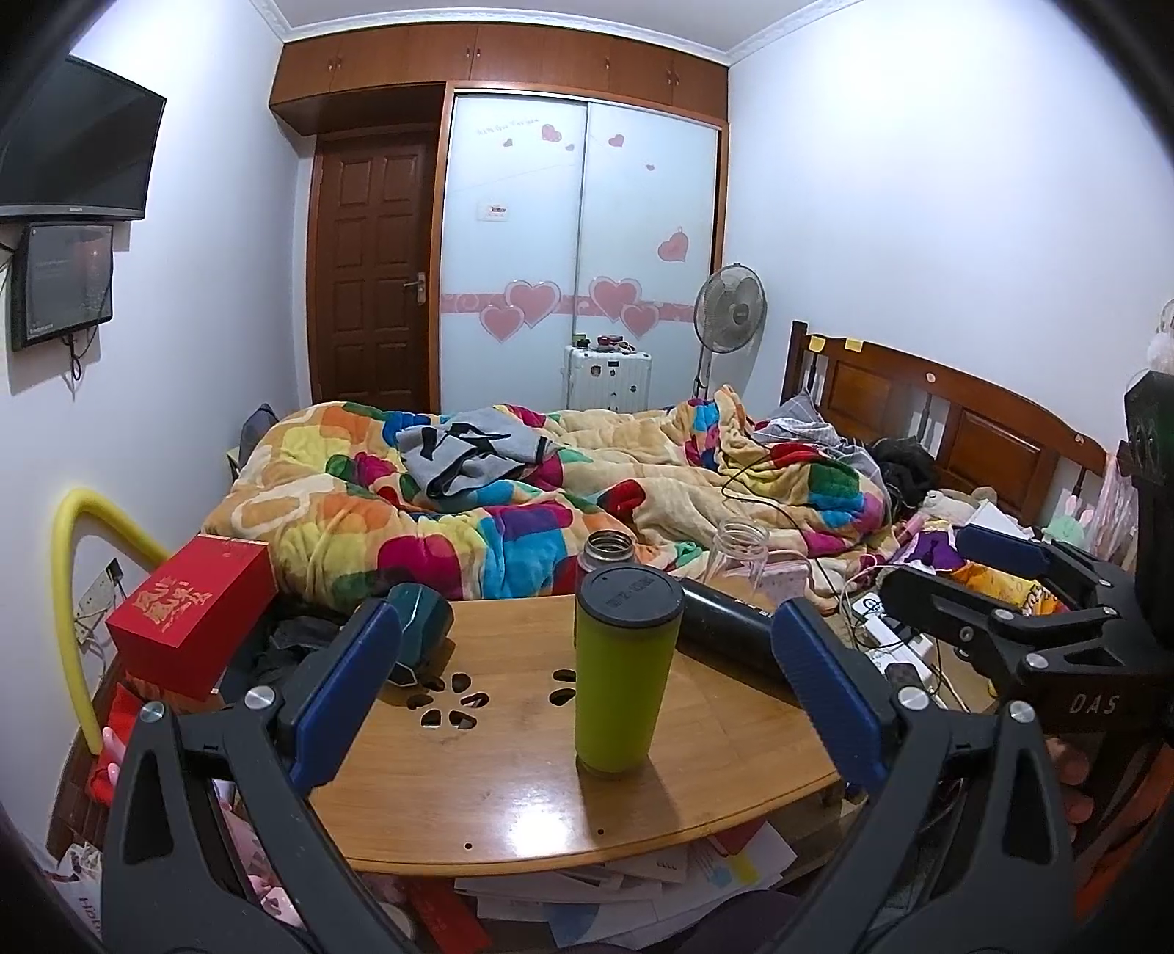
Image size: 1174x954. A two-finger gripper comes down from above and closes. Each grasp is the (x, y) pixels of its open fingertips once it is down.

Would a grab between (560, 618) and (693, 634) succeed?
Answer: Yes

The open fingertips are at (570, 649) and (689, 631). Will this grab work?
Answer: Yes

